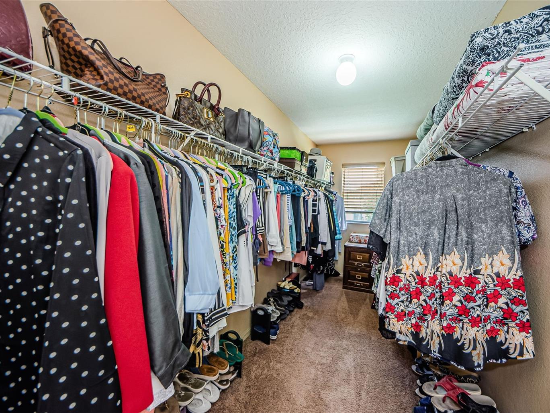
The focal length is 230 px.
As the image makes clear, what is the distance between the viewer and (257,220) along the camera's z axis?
57.5 inches

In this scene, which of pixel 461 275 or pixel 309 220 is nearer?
pixel 461 275

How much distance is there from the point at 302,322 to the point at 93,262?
2335mm

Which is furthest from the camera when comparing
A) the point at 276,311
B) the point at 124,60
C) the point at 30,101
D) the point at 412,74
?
the point at 276,311

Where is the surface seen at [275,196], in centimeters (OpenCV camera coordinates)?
(1, -8, 175)

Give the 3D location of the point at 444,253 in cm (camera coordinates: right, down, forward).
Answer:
(81, 22, 103)

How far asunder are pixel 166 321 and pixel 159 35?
1.58 metres

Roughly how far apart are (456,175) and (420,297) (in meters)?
0.62

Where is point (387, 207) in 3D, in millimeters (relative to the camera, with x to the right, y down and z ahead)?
(613, 5, 1196)

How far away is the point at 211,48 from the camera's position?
1.80 metres

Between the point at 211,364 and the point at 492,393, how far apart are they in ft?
5.69

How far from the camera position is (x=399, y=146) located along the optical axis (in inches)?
149

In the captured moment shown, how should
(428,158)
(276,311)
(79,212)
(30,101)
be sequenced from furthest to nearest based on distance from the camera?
(276,311), (428,158), (30,101), (79,212)

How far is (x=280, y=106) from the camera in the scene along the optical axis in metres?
2.81

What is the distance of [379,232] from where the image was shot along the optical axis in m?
1.19

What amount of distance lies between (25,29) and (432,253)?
1748 millimetres

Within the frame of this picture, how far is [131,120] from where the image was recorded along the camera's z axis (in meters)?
1.14

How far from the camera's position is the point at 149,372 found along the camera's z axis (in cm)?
62

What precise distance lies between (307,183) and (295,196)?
35.6 inches

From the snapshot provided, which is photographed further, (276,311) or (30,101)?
(276,311)

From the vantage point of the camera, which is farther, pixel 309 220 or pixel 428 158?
pixel 309 220

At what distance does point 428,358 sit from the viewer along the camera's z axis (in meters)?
1.59

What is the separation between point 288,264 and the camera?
10.3 ft
